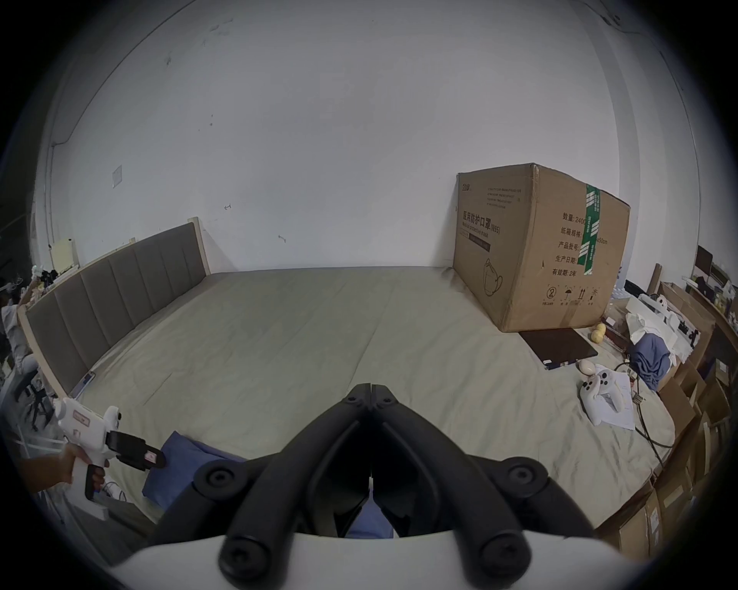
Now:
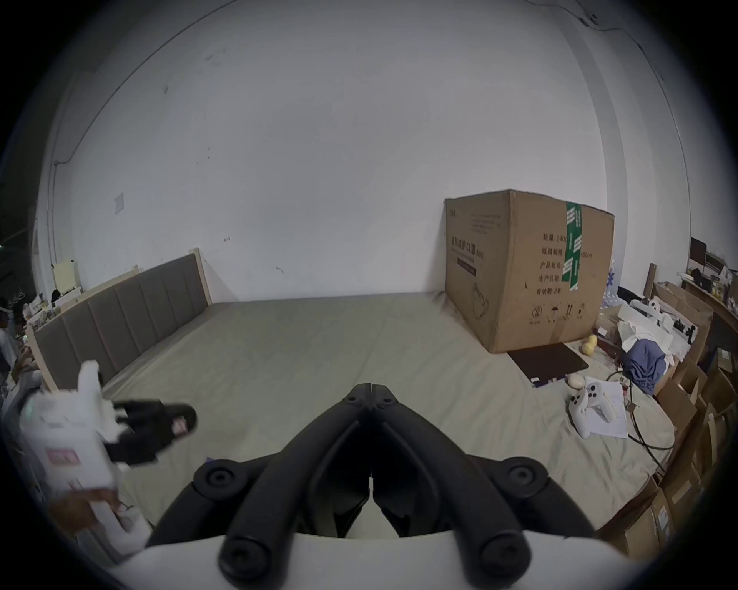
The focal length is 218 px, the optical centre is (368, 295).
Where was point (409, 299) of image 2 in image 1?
[417, 273]
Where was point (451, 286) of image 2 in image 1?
[460, 262]
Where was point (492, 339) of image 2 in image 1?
[505, 317]
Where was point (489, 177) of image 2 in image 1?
[503, 155]
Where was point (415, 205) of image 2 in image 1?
[427, 177]
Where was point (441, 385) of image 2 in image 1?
[454, 361]
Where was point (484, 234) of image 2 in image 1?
[501, 208]
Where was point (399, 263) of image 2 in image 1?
[407, 236]
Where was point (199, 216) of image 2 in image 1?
[199, 184]
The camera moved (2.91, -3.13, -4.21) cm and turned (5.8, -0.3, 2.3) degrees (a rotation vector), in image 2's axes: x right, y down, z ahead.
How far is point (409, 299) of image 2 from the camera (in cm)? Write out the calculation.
Match in image 1: (417, 273)
Lens distortion: small
With the camera's turn undone = (417, 273) rotated by (-5.8, 0.3, -2.3) degrees = (417, 293)
Shift in x = 417 - 409 = 8 px, too small to triangulate
Depth ≈ 109.2 cm
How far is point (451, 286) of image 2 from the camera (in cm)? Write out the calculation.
Match in image 1: (460, 262)
Lens distortion: small
With the camera's turn undone = (460, 262) rotated by (-5.8, 0.3, -2.3) degrees = (459, 281)
Shift in x = 459 - 451 = 8 px, too small to triangulate
Depth ≈ 105.7 cm
